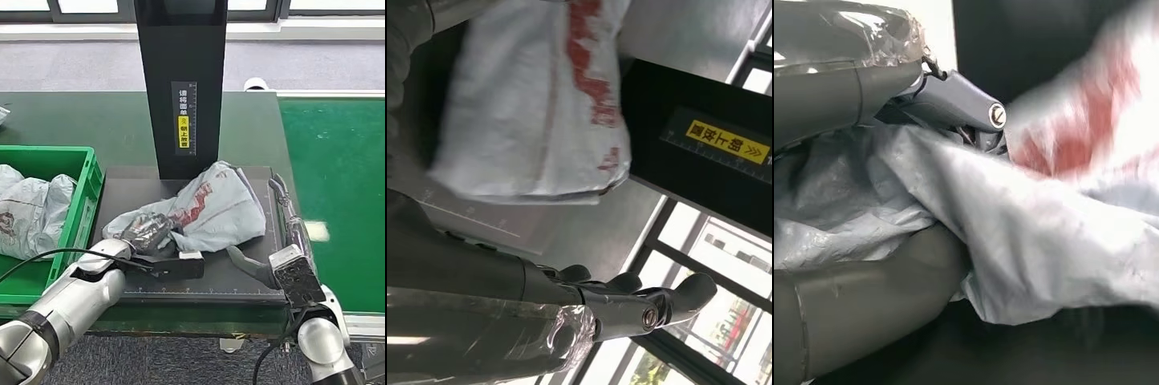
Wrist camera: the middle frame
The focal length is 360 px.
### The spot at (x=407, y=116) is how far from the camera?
11.9 inches.

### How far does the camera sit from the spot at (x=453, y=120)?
12.5 inches.

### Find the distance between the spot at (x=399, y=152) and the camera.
12.3 inches.

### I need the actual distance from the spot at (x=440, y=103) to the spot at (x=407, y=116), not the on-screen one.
1.1 inches.

